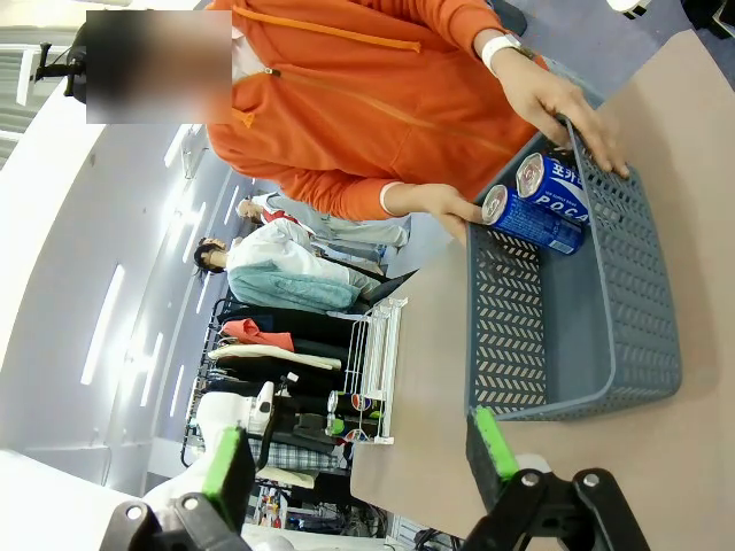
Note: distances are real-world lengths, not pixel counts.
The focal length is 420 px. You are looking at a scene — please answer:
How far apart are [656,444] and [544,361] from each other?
193mm

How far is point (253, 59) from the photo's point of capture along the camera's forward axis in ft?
1.777

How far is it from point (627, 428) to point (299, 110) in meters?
0.590

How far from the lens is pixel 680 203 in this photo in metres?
0.321

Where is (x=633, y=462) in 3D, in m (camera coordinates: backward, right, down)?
(-0.320, 0.263, 0.168)

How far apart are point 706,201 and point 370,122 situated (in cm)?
45.9

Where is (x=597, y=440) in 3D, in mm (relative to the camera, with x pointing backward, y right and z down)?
(-378, 252, 162)

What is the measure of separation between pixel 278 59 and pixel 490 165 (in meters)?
0.371

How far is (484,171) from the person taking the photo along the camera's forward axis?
649 millimetres

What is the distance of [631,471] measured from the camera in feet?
1.044

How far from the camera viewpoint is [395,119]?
58.3 centimetres

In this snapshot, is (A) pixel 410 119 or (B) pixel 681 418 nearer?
(B) pixel 681 418

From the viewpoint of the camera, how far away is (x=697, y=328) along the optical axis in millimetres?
282

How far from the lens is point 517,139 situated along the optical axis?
61.4cm

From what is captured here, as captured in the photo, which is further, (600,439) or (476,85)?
(476,85)

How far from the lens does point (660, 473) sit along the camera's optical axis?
282 mm

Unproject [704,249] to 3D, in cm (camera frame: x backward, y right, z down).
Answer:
(-28.6, 30.9, -3.5)

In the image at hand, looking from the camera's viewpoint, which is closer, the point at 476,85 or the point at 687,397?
the point at 687,397

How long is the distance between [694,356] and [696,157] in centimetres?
19.2

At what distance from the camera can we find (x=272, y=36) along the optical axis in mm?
522

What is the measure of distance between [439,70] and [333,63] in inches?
6.04
